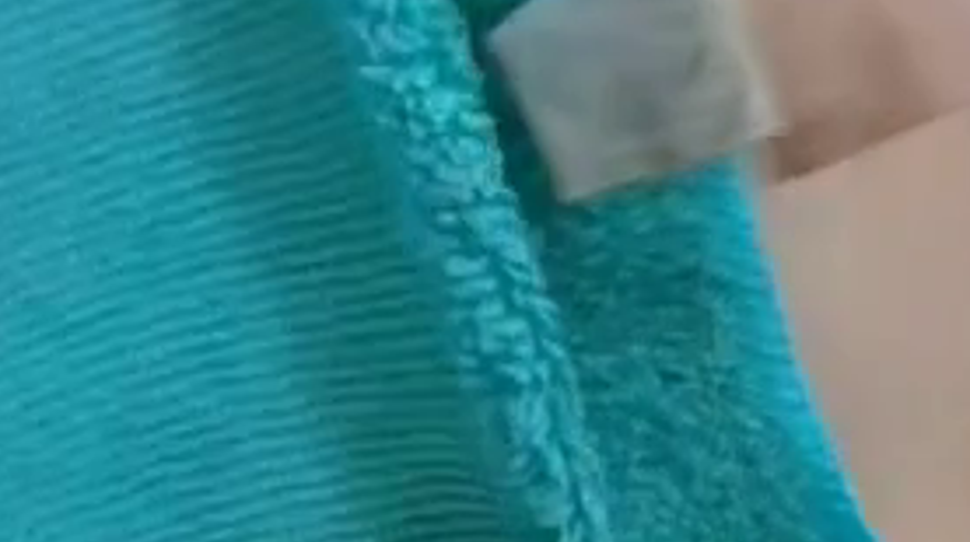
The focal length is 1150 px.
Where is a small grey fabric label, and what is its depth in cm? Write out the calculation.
Position in the image: (628, 57)
Opposite edges: (521, 105), (743, 30)
Span in pixels = √((743 − 521)² + (105 − 30)²) = 234 px
Real span ≈ 2.2 cm
Distance = focal length × real span ÷ span in pixels = 1150 × 2.2 ÷ 234 = 10.8 cm
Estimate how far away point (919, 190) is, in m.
0.115
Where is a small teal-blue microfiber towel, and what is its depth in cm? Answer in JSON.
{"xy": [29, 340], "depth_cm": 12.2}
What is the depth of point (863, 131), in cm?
11.5
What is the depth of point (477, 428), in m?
0.111
